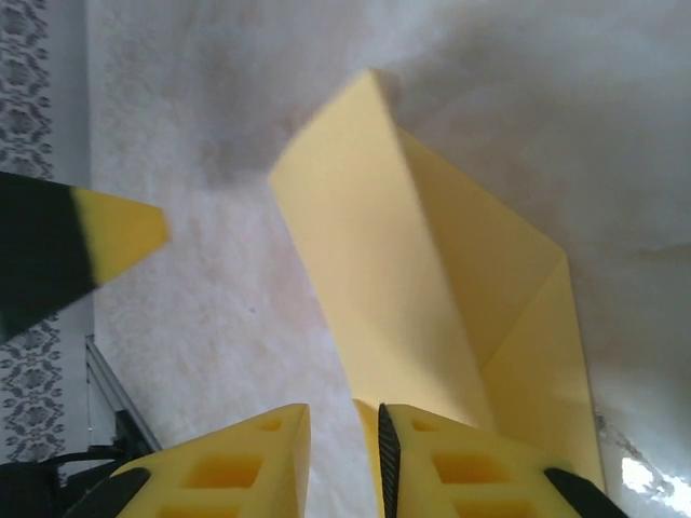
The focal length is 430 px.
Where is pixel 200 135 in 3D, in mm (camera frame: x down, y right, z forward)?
(-85, -96, 280)

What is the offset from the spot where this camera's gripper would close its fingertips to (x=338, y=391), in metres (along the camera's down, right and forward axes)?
(0.020, -0.004, 0.092)

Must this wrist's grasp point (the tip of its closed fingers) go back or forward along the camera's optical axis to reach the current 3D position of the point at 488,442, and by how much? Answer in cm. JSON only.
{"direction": "back", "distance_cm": 2.2}

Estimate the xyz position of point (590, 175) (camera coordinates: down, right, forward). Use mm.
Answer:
(-22, 61, 105)

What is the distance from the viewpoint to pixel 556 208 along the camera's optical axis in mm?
111

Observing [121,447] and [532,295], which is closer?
[532,295]

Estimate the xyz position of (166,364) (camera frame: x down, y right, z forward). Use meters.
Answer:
(0.086, -0.152, 0.360)

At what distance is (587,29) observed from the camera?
10.3 cm

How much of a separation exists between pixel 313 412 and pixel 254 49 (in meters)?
0.187

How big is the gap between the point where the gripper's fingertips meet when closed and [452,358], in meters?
0.054

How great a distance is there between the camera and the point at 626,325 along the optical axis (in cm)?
10.1

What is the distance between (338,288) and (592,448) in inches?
4.08

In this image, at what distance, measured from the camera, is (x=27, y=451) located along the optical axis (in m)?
0.619

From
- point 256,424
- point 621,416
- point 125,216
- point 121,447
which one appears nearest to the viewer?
point 256,424

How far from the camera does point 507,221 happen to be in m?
0.120

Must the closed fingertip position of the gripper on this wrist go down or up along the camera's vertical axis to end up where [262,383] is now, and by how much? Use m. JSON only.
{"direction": "down", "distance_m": 0.031}

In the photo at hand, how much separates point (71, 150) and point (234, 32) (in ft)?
1.528

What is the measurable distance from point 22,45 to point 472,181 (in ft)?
2.119

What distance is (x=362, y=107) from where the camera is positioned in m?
0.160

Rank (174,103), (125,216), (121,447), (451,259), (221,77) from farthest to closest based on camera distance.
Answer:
(121,447), (174,103), (221,77), (125,216), (451,259)

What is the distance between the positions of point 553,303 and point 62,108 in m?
0.663

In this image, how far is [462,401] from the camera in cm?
13.3

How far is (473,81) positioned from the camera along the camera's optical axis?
0.417 feet

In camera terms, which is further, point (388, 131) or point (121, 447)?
point (121, 447)

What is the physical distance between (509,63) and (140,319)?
0.398 metres

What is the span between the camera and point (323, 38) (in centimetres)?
17.9

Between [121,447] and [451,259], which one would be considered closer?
[451,259]
